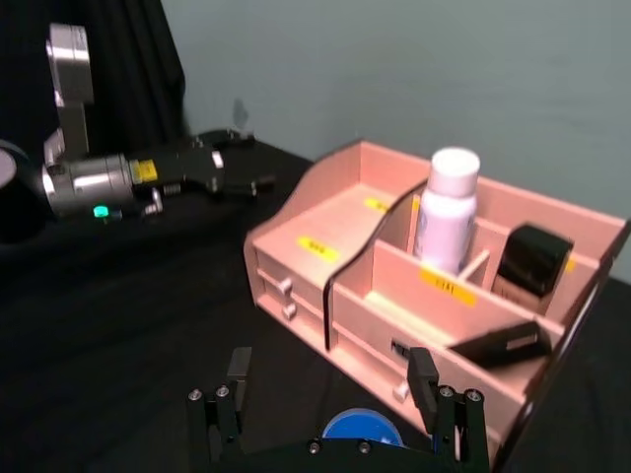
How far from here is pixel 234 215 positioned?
0.60m

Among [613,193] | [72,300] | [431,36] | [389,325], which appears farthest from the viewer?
[431,36]

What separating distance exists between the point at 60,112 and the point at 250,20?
51.6cm

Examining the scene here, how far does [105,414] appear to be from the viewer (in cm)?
33.7

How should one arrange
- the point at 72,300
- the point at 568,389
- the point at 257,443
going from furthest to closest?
the point at 72,300, the point at 568,389, the point at 257,443

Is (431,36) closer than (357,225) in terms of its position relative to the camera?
No

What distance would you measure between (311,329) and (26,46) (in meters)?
0.86

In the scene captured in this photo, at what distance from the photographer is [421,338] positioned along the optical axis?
0.28 meters

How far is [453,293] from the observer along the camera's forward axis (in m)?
0.31

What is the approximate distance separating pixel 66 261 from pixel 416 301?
0.46 m

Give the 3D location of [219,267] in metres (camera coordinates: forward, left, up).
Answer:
(0.498, 0.119, -0.040)

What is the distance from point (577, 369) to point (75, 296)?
54.1 cm

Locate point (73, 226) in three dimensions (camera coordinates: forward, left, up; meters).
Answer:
(0.593, 0.368, 0.016)

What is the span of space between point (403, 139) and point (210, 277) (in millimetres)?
350

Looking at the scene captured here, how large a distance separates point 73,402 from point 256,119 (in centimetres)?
64.9

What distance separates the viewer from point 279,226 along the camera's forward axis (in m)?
0.42

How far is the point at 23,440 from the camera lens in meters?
0.32

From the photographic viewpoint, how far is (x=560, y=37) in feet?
1.30

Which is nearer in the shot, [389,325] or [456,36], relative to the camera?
[389,325]

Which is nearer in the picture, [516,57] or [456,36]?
[516,57]

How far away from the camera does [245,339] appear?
0.40 m

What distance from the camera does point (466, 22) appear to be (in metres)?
0.46

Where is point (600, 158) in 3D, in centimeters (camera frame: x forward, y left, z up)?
(41.7, -31.3, 8.5)
